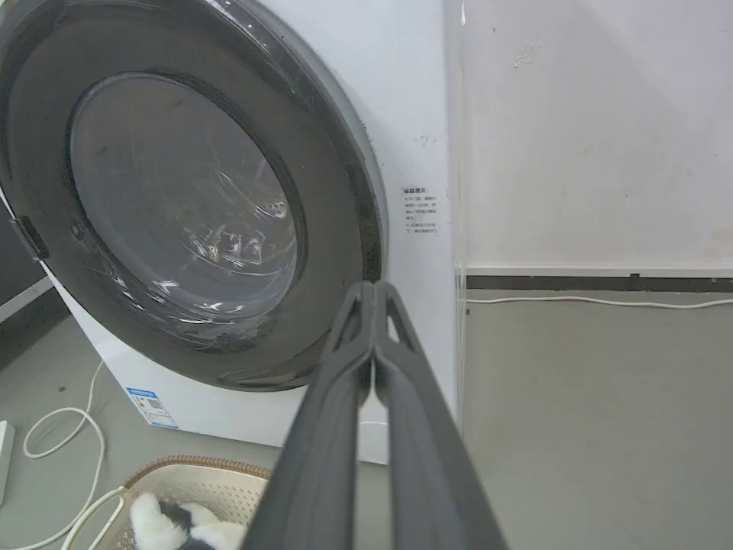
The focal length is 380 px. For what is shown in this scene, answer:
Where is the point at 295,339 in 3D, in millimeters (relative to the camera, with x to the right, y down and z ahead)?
(-81, 74, 429)

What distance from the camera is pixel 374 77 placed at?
29.5cm

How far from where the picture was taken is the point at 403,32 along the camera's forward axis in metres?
0.272

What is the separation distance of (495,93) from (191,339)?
71.3cm

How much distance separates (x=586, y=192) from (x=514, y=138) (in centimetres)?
20.0

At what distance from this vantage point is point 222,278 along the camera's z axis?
1.715 ft

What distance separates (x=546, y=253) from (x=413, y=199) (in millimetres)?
684

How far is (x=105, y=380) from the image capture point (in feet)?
3.023

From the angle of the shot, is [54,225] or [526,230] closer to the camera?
[54,225]

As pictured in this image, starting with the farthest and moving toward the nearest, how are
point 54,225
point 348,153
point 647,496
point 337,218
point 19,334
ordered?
point 19,334
point 647,496
point 54,225
point 337,218
point 348,153

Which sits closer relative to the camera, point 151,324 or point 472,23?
point 151,324

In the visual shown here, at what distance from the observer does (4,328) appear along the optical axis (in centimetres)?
123.9

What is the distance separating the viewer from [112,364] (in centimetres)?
64.1

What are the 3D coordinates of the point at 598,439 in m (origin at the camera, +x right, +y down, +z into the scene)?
(0.387, 0.275, 0.617)

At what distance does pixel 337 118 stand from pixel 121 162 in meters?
0.319

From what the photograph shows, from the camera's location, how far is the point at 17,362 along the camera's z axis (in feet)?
3.484

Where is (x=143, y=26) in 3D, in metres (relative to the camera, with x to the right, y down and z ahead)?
(-0.176, -0.197, 0.285)

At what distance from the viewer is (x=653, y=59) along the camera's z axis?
0.650 m

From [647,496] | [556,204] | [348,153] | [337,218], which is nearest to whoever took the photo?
[348,153]

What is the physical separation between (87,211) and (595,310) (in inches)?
39.40

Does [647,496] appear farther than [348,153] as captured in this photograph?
Yes

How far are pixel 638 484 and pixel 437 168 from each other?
1.904ft

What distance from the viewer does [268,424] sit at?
61.8 centimetres
